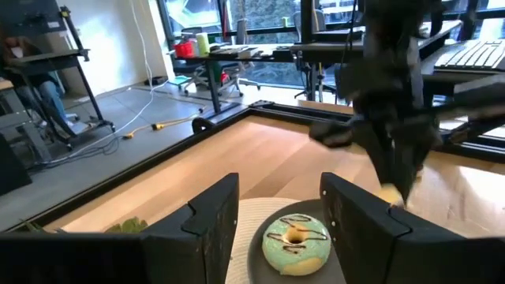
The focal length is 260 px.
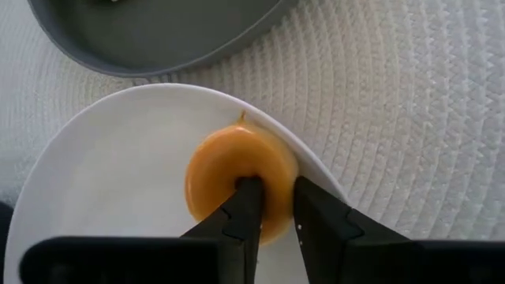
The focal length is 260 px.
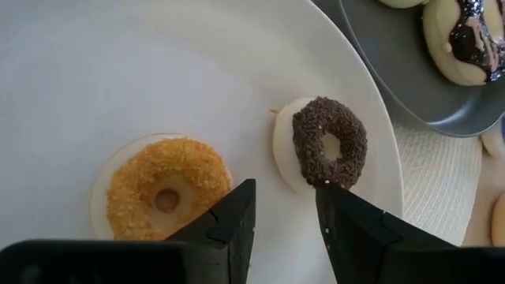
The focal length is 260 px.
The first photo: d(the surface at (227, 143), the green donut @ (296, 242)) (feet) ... 1.3
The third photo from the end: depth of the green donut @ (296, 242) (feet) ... 1.0
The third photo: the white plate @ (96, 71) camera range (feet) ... 0.3
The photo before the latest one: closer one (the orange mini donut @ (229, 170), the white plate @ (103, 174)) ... orange mini donut
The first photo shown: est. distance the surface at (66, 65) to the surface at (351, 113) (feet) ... 11.2
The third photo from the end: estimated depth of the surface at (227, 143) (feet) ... 2.2
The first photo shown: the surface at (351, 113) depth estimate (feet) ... 2.4
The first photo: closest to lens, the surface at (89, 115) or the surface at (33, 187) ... surface at (33, 187)
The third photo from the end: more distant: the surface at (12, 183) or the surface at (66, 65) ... surface at (66, 65)
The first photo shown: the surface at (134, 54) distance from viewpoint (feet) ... 17.7
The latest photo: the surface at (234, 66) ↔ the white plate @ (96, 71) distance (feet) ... 0.2
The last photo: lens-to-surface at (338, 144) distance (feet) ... 0.4
